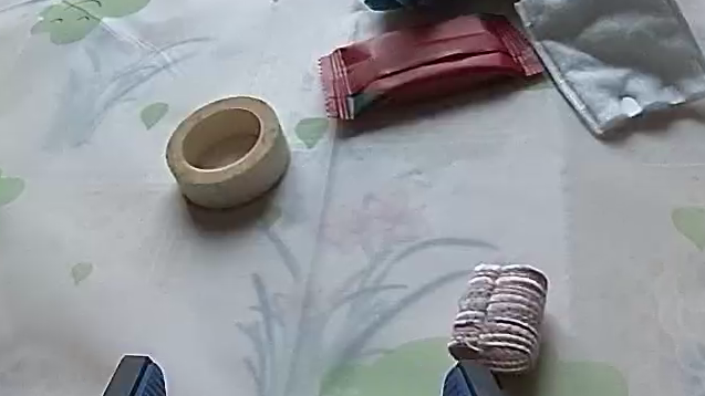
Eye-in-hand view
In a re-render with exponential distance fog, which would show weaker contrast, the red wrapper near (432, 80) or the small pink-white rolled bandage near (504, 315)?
the red wrapper

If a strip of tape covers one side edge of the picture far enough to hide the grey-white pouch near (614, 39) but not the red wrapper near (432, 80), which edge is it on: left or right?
right

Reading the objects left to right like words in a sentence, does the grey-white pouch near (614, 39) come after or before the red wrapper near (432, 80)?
after

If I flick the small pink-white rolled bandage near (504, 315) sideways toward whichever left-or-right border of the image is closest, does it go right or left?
right

